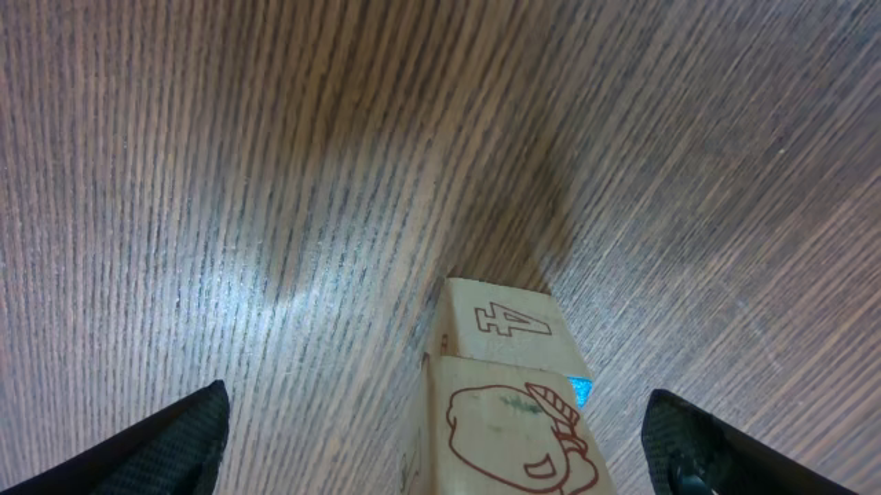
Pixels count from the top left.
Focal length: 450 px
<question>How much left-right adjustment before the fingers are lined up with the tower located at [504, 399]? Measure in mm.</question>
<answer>12 mm to the right</answer>
